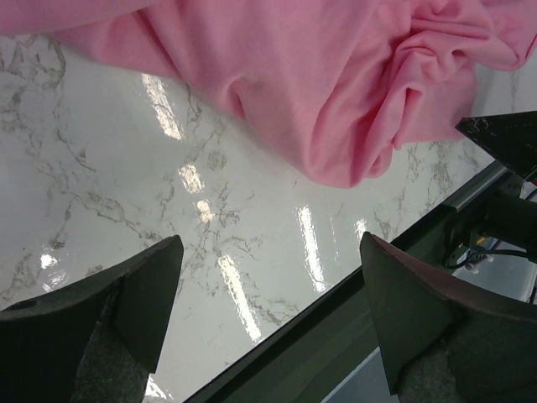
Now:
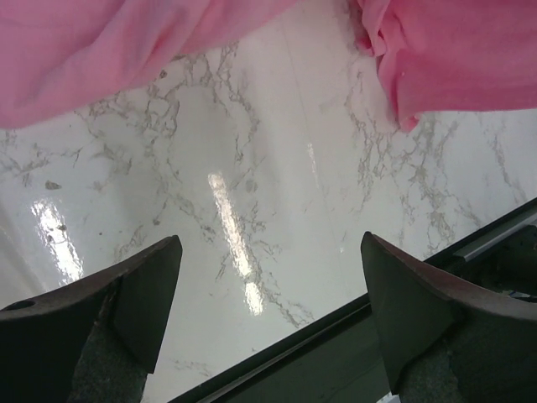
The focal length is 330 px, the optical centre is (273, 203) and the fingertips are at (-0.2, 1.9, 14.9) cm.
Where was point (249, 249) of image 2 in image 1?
[217, 251]
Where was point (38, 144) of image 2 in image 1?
out of view
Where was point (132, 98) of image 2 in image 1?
out of view
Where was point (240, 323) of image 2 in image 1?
[209, 341]
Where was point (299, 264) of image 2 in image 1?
[284, 254]
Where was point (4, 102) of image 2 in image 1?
out of view
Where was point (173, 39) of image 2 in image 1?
out of view
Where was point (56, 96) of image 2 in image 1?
out of view
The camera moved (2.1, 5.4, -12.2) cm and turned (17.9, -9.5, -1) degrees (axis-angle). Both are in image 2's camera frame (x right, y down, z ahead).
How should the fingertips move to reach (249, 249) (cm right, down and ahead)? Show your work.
Same point in image 1: (217, 251)
Lens distortion: small
Corrected for the turn = (217, 251) rotated by (-17.9, 9.5, 1) degrees = (268, 363)
Parallax in y = 363 - 249 = 114 px
Pixels from centre = 363 - 203 = 160 px
Depth = (focal length × move down - pixels from centre × move ahead) / parallax = (330 × 5.4 - 160 × (-12.2)) / 114 = (1782 - (-1952)) / 114 = 3734 / 114 = 32.8 cm
Right of the camera = (x - centre x) × depth / focal length = (249 - 273) × 32.8 / 330 = -2.4 cm
Down from the camera = (y - centre y) × depth / focal length = (249 - 203) × 32.8 / 330 = 4.6 cm
Offset = (right, down, depth) - fingertips = (-2.4, 4.6, 32.8) - (-0.2, 1.9, 14.9) = (-2.2, 2.7, 17.9) cm
Between the fingers? no
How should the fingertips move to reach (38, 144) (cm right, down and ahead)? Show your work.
Same point in image 1: out of view, so can't triangulate
Depth by eye ≈ 24.7 cm
Right of the camera ≈ -17.9 cm
Down from the camera ≈ -4.4 cm
Offset = (right, down, depth) - fingertips = (-17.9, -4.4, 24.7) - (-0.2, 1.9, 14.9) = (-17.7, -6.3, 9.8) cm
Between the fingers? no
